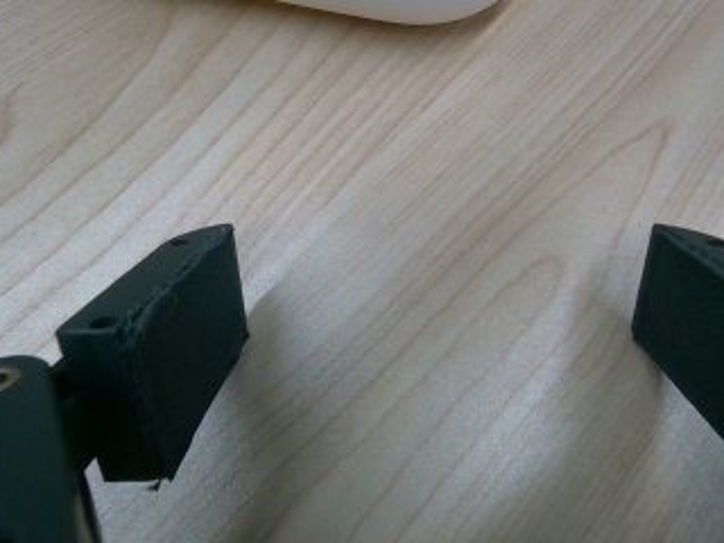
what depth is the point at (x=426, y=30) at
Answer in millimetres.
It's 133 millimetres away.
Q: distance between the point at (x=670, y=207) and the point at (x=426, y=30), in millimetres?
Straight line: 79 millimetres.
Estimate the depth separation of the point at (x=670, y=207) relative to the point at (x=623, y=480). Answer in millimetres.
Something like 20 millimetres.
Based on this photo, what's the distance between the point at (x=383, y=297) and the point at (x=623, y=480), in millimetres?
Around 58 millimetres.
